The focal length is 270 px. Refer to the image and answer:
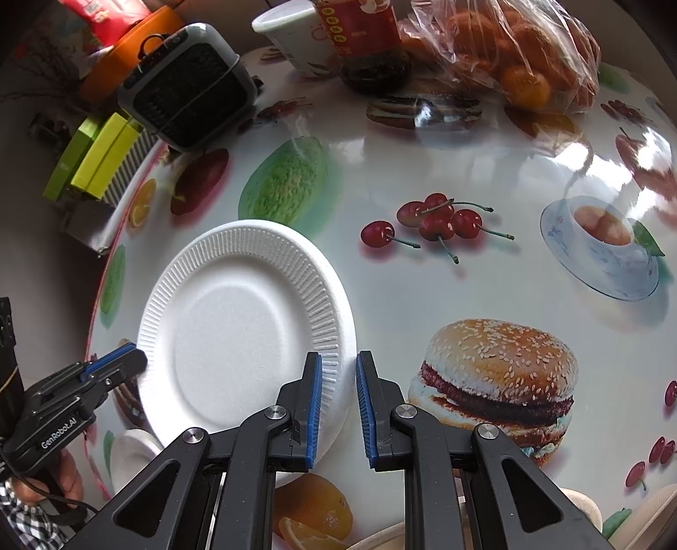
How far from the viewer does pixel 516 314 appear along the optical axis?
0.376ft

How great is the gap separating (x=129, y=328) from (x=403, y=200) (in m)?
0.281

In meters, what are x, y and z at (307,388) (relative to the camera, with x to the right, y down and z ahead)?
(-0.011, 0.040, 0.089)

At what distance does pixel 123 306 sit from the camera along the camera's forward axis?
0.753ft

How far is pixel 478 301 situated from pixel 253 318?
0.420 feet

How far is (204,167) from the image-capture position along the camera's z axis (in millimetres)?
242

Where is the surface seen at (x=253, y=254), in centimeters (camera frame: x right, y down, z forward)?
(-5.3, -1.3, 16.2)

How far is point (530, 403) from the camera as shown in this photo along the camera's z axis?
0.098 meters

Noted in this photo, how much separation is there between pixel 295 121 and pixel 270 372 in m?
0.209

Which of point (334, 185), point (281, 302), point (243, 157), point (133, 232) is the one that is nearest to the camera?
point (281, 302)

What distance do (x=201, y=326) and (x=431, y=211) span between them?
0.548ft

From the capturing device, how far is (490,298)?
122mm

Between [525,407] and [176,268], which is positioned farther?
[176,268]

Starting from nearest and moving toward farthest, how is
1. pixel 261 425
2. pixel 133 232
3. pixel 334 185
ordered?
1. pixel 261 425
2. pixel 334 185
3. pixel 133 232

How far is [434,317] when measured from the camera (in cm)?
12.9

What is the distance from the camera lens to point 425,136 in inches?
6.49

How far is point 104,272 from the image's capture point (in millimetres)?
275

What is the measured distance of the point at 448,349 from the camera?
0.121 m

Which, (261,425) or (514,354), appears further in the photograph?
(514,354)

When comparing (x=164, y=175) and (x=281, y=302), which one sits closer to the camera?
(x=281, y=302)

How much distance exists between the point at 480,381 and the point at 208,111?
12.53 inches

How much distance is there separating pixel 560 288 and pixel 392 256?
0.099 meters

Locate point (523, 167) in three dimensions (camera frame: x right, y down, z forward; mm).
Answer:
(120, -72, 135)
